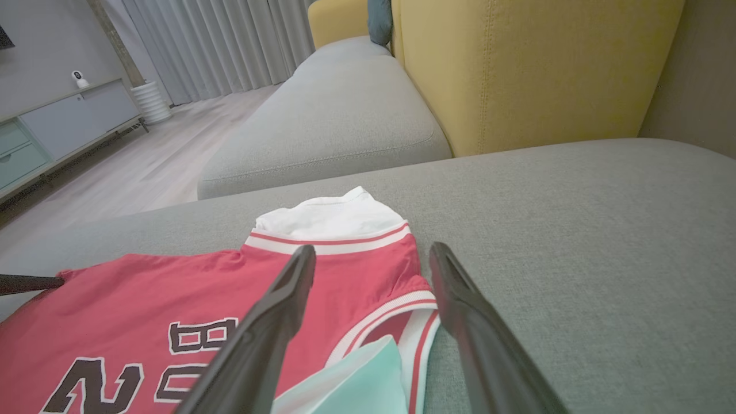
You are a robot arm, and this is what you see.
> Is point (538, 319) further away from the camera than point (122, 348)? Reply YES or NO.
NO.
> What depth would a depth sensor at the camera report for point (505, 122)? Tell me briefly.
In camera coordinates, point (505, 122) has a depth of 46.4cm.
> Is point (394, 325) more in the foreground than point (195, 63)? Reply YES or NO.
YES.
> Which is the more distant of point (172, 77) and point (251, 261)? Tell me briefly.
Comparing point (251, 261) and point (172, 77), the more distant object is point (172, 77).
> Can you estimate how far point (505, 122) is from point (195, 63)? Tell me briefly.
The segment joining point (195, 63) and point (505, 122) has a length of 402.1cm.
